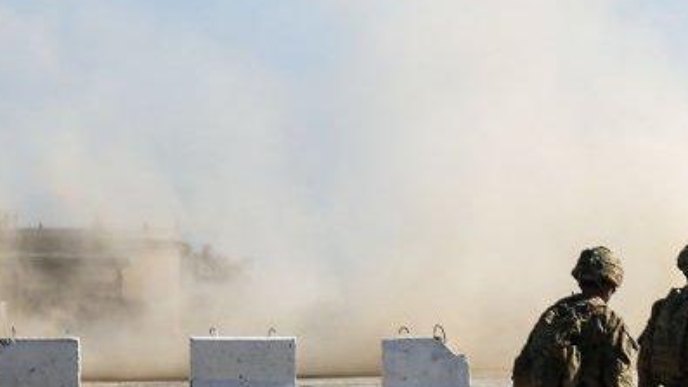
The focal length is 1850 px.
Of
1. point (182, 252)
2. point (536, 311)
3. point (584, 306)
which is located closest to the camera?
point (584, 306)

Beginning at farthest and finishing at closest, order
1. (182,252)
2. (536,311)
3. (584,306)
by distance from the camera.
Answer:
(182,252) > (536,311) > (584,306)

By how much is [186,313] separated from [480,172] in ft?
26.8

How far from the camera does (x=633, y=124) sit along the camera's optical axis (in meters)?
43.6

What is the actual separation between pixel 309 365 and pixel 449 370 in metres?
21.2

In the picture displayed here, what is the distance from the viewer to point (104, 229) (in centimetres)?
5255

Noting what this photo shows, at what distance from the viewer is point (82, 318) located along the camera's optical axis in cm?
5468

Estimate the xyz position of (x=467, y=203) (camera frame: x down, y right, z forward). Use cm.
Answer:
(25, 287, 4305)

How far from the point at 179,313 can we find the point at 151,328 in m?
0.81

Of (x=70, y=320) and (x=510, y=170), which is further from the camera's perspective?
(x=70, y=320)

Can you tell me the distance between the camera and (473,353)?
4014 centimetres

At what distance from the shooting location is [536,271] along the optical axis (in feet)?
137

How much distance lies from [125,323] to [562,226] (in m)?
12.5

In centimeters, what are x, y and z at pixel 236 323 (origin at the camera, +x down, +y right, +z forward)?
(314, -258, 4533)

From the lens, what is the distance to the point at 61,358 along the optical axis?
18695mm

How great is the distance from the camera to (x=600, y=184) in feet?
141

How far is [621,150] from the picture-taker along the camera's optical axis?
4325 centimetres

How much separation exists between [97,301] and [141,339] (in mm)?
12027

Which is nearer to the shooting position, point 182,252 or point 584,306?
point 584,306

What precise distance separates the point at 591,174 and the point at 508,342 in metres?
5.02

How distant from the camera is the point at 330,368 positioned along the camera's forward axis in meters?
39.4

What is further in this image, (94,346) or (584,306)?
(94,346)

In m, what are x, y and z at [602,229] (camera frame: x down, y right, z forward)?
(0.85, 5.98, 42.62)
